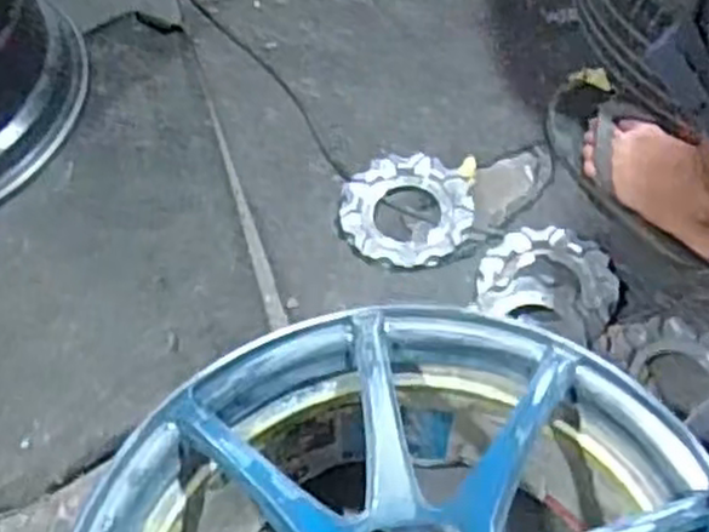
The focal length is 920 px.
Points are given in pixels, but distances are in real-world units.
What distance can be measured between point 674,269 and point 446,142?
0.935 ft

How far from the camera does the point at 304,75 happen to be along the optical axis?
1.10 m

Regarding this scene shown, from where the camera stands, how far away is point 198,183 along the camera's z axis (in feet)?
3.29

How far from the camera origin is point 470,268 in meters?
0.92

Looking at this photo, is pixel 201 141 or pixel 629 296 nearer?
pixel 629 296

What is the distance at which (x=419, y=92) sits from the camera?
108.0 centimetres

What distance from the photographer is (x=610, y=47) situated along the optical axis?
0.98m

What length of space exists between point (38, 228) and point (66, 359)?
17.4 centimetres

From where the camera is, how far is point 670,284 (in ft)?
2.94

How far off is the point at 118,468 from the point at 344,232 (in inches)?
16.47

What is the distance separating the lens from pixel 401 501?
1.979ft

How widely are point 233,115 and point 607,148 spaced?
417 millimetres

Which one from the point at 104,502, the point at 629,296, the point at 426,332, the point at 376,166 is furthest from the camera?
the point at 376,166

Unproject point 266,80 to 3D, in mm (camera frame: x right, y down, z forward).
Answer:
(-103, -216, 1097)

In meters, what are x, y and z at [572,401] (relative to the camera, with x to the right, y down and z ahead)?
(0.158, 0.098, 0.655)

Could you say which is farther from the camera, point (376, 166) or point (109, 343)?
point (376, 166)

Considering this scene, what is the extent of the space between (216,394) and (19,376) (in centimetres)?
32.8

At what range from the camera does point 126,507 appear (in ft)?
1.98

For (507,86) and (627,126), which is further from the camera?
(507,86)

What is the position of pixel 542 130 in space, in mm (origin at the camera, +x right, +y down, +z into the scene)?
(209, -151, 1020)

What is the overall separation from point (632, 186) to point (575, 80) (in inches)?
6.75

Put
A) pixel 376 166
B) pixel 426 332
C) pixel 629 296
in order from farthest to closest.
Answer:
pixel 376 166
pixel 629 296
pixel 426 332

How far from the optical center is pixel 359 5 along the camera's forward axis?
3.842ft
